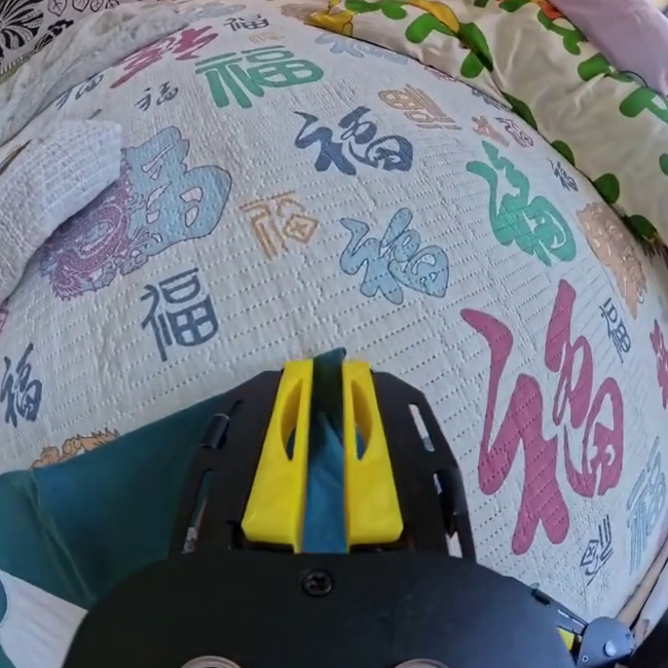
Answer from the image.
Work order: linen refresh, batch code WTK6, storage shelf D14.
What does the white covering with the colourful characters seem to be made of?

It seems to be made of quilted fabric.

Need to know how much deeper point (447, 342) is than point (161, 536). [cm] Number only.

7.6

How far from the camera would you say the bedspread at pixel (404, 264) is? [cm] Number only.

24.8

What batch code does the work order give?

The batch code is WTK6.

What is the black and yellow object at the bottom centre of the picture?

A robot gripper

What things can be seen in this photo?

A black and yellow gripper, a dark teal cloth, a white quilted cover printed with colourful Chinese characters, and other patterned and plain fabrics around the edges.

